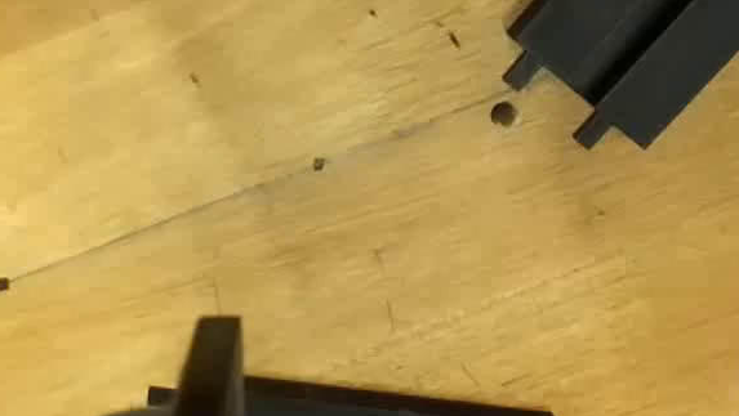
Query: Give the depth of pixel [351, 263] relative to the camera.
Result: Approximately 360 mm
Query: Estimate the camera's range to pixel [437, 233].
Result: Approximately 359 mm
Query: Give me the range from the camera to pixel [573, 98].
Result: Approximately 345 mm
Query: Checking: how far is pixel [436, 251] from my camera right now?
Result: Approximately 362 mm
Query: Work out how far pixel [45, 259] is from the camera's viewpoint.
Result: Approximately 350 mm
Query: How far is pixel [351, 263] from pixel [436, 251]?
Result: Approximately 33 mm
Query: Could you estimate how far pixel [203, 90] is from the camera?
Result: Approximately 333 mm
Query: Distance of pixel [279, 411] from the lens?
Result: Approximately 375 mm
